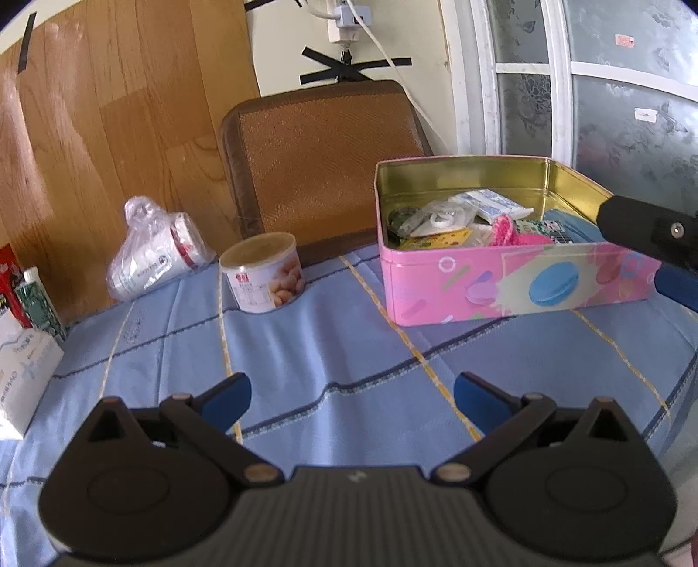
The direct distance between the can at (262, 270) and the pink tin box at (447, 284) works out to 160 millimetres.
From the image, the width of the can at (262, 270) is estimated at 71 millimetres.
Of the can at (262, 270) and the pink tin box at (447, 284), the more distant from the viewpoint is the can.
